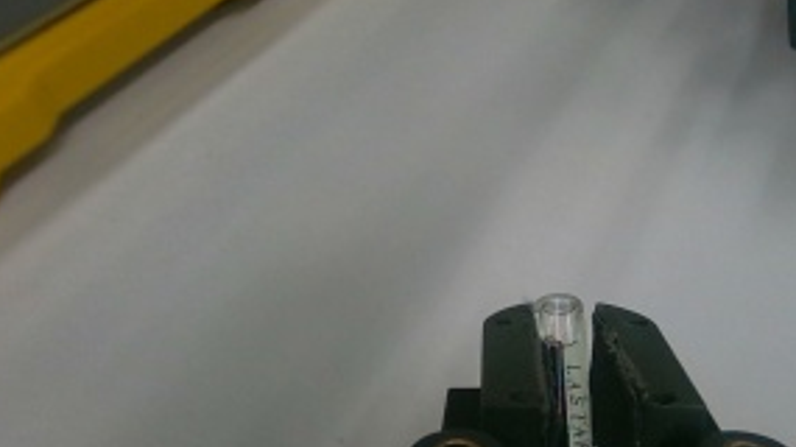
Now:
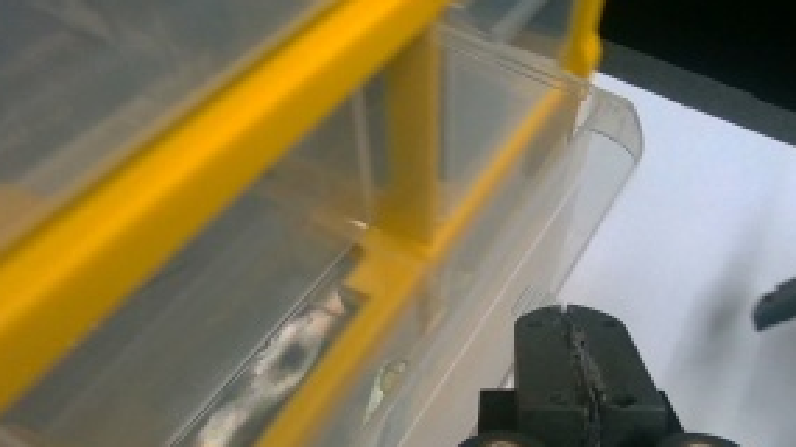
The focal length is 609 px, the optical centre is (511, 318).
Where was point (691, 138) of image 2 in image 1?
out of view
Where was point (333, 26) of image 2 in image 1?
out of view
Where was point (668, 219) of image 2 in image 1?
out of view
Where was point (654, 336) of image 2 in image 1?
out of view
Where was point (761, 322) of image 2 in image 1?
out of view
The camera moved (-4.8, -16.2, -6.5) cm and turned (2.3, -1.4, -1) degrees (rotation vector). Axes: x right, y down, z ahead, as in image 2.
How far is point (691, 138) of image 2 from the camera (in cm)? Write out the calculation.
Same point in image 1: out of view, so can't triangulate
Estimated depth ≈ 44.4 cm
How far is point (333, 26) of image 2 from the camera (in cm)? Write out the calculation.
Same point in image 1: out of view, so can't triangulate
Estimated depth ≈ 10.9 cm
